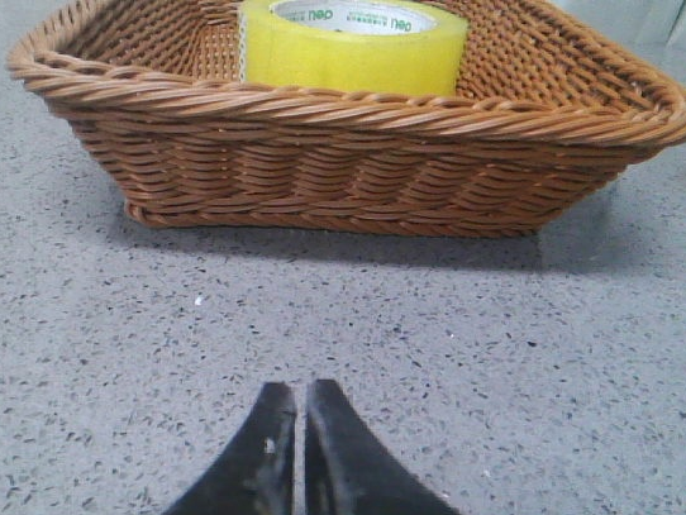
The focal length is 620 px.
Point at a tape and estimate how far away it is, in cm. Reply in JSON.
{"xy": [344, 44], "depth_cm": 26.2}
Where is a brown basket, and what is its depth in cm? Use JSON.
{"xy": [556, 108], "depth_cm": 20.5}
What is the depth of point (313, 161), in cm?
21.9
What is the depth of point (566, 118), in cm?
19.9
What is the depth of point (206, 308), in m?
0.21
